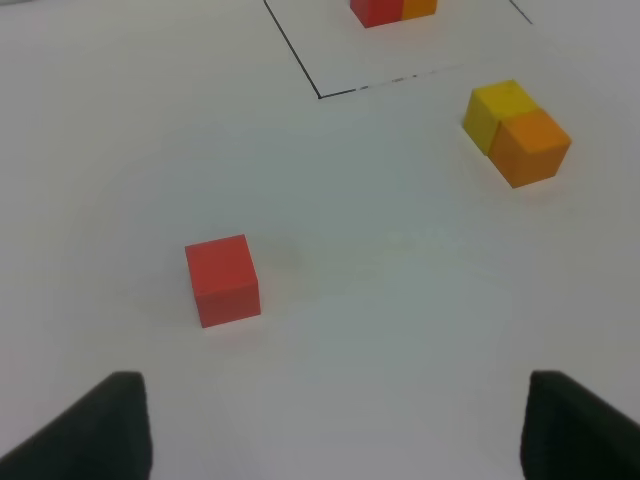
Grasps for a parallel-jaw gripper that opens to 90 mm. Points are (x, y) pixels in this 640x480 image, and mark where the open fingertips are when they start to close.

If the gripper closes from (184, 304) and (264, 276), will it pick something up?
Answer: Yes

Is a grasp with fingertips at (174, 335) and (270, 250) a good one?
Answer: Yes

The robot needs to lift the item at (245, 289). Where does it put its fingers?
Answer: [[179, 301], [270, 279]]

